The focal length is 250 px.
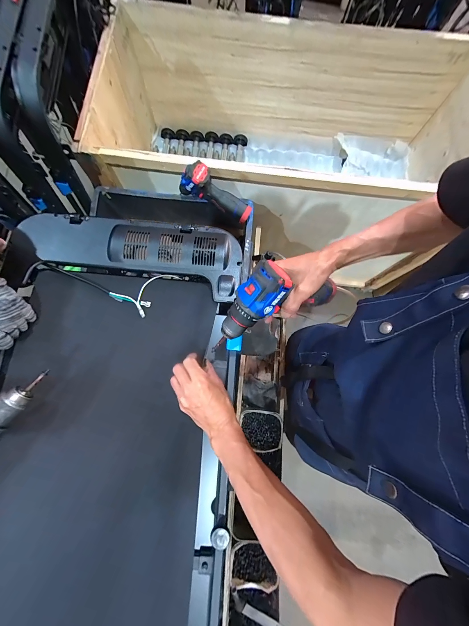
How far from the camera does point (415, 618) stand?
19.9 centimetres

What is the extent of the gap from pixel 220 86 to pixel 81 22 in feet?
1.678

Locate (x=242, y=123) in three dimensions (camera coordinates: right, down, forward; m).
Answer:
(0.036, -0.891, 1.157)

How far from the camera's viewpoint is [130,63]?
86.3cm

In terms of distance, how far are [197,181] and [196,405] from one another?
1.735ft

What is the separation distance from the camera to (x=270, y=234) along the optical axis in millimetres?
1018

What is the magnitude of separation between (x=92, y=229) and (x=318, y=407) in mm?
572

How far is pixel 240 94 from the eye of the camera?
1031 millimetres

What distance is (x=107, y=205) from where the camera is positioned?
0.781m

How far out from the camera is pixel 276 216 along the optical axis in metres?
0.864

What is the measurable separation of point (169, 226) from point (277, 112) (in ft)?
3.213

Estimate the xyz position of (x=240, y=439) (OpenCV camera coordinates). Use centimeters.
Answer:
(0.9, 20.1, 38.9)

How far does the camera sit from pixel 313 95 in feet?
3.312

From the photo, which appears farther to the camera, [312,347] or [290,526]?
[312,347]

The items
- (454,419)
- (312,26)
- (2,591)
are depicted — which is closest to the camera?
(454,419)

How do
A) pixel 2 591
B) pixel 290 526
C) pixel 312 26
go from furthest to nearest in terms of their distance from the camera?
pixel 312 26, pixel 2 591, pixel 290 526

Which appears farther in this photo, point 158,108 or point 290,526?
point 158,108

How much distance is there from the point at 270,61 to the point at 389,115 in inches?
23.33

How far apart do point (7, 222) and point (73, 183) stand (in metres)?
0.177

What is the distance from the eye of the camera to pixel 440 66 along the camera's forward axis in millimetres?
928

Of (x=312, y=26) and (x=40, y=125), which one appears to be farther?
(x=312, y=26)

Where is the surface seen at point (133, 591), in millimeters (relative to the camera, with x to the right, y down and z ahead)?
(-244, 676, 596)

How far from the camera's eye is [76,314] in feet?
1.669
